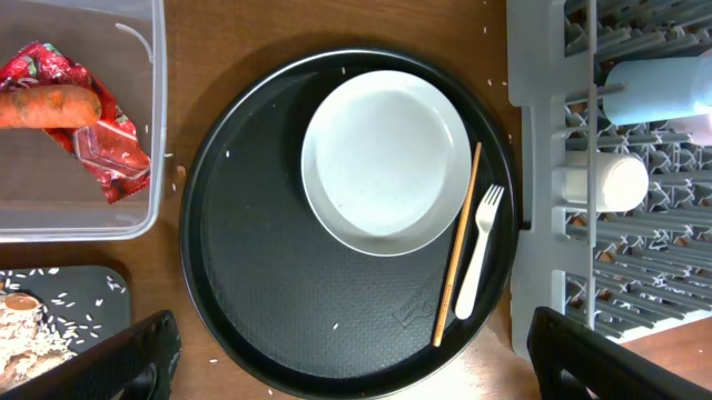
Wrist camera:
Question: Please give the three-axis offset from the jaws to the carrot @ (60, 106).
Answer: Should be 21.9 centimetres left, 1.9 centimetres up and 19.7 centimetres forward.

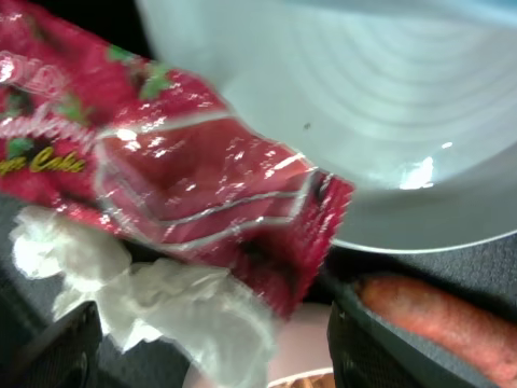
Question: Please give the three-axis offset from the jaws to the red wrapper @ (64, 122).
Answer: Should be 4.2 centimetres left, 4.7 centimetres up and 2.6 centimetres forward.

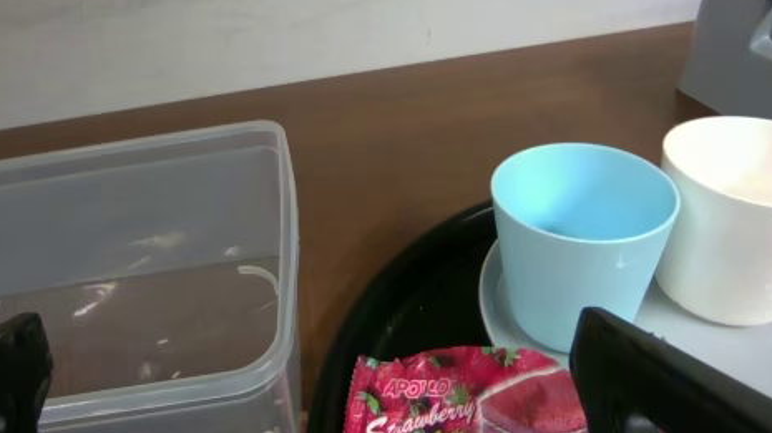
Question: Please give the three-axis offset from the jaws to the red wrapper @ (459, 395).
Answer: Should be 6.4 centimetres right, 13.0 centimetres down and 9.4 centimetres forward.

